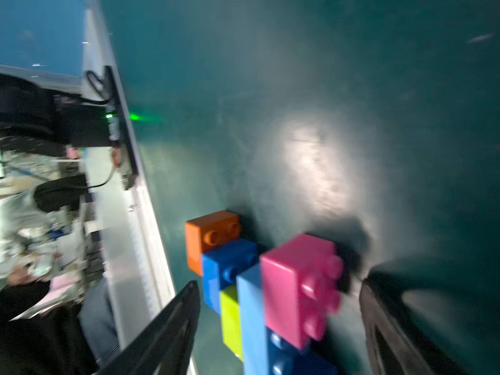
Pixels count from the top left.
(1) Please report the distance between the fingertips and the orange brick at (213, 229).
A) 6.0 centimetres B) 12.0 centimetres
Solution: A)
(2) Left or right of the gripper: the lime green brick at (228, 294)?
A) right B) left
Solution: B)
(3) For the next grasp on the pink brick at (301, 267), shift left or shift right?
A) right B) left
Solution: A)
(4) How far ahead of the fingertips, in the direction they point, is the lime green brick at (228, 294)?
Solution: 1.5 centimetres
